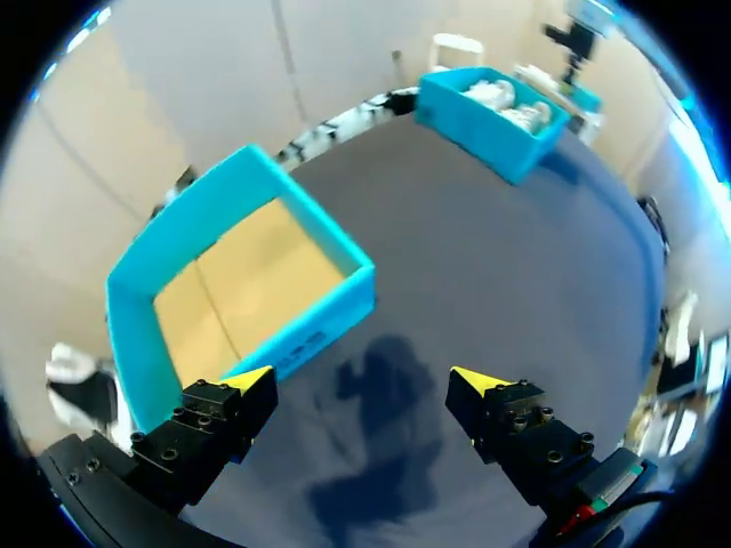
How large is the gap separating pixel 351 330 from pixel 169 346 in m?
0.350

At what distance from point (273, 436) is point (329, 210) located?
0.390 metres

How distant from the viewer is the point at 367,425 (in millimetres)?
293

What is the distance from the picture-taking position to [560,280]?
0.351 metres

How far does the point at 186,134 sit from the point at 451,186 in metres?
1.314

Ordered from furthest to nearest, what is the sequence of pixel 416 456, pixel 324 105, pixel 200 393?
pixel 324 105 > pixel 416 456 > pixel 200 393

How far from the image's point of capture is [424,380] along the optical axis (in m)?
0.312

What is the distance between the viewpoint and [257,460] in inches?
10.69

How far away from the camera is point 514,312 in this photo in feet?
1.109

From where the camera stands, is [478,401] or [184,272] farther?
[184,272]

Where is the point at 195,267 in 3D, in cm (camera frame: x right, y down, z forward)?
(-32.3, -2.4, 38.6)

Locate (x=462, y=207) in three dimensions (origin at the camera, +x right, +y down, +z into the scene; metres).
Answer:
(0.186, -0.137, 0.414)

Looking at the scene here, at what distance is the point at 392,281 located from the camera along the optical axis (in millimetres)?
367

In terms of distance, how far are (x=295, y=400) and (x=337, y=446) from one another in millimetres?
92

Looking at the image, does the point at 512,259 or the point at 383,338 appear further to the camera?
the point at 512,259

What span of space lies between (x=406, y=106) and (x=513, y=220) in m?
1.897

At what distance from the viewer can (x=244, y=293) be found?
0.365m

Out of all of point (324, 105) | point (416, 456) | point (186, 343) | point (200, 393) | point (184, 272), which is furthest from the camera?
point (324, 105)

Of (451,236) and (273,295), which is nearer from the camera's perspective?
(273,295)

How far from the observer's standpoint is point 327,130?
5.170 feet

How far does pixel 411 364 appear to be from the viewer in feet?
1.054

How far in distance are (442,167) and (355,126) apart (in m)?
1.610

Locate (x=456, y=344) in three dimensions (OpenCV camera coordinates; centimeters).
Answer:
(13.6, 9.4, 32.8)
